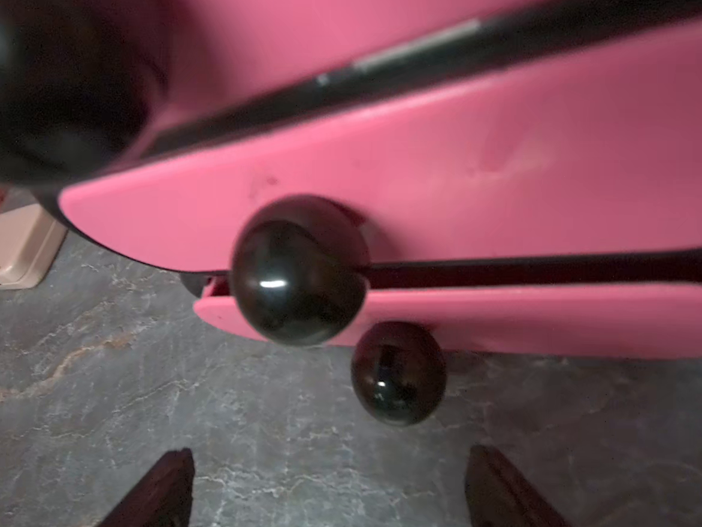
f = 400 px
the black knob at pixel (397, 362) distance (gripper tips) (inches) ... 1.5
